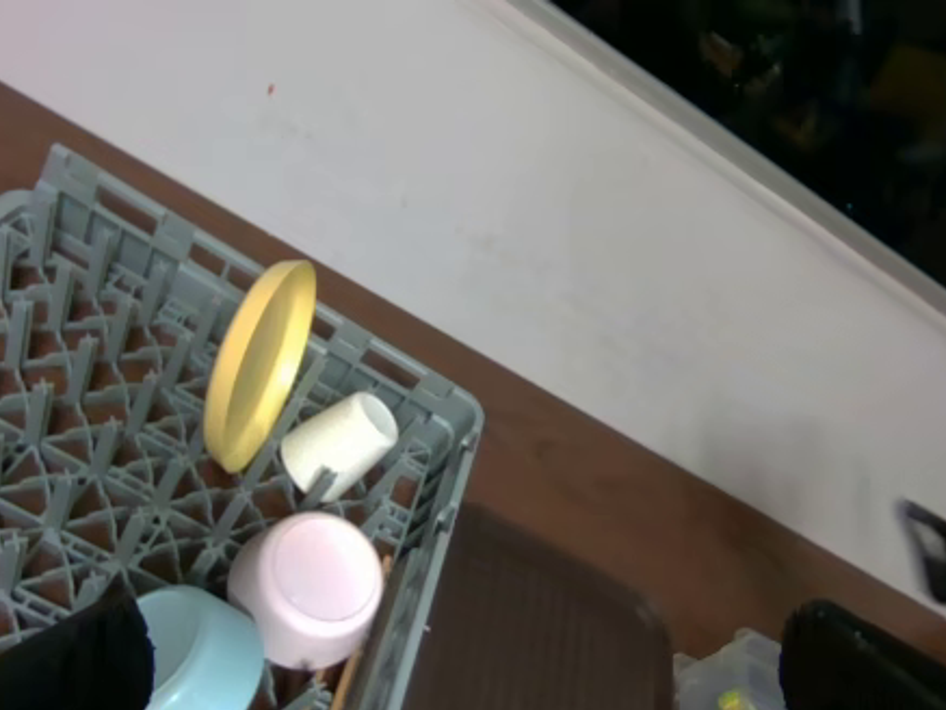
> Determine the axial distance between the fingertips and the light blue bowl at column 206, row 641. I need it in meters.
around 0.244 meters
> To aim at the light blue bowl, where should the TCP go, across and up or down, in meters?
left by 0.154 meters, then down by 0.253 meters
